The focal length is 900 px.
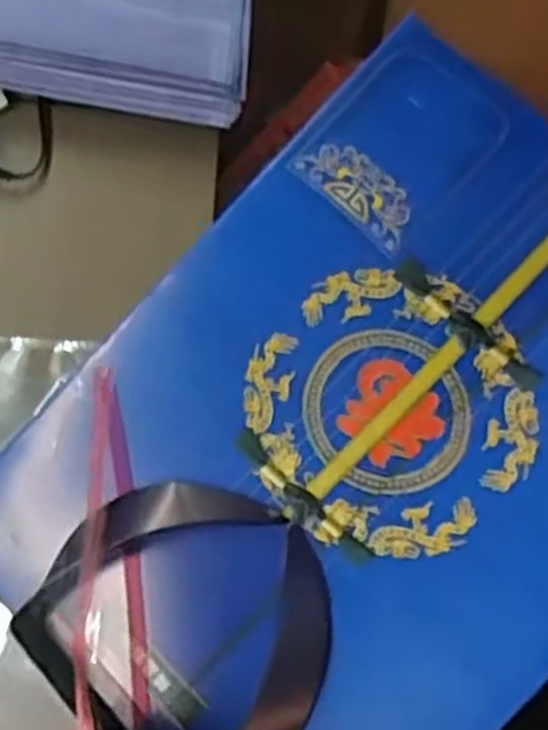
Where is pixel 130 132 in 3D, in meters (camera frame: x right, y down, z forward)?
(-0.101, -0.164, 0.624)

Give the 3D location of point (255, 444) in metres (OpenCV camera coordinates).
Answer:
(-0.010, 0.043, 0.483)

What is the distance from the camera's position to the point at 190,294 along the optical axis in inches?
19.31

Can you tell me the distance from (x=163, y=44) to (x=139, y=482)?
1.071ft

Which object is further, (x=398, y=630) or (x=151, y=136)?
(x=151, y=136)

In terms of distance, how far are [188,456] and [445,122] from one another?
22.4 cm

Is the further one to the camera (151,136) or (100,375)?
(151,136)

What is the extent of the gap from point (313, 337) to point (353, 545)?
11.1cm

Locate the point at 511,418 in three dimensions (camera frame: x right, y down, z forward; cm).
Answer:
(12.0, 2.7, 46.2)

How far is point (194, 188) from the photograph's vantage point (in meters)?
0.637

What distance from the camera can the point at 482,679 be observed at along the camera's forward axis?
1.445ft

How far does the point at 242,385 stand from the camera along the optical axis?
0.487 meters

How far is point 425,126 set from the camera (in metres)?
0.476

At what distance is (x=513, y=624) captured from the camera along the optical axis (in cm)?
44.0

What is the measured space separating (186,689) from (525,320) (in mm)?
261

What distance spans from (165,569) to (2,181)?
29.7 centimetres

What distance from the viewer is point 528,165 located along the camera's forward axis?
0.467m

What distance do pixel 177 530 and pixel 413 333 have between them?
16.2cm

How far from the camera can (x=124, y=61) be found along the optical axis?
61.3cm

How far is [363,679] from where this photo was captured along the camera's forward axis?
0.457 meters

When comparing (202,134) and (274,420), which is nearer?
(274,420)
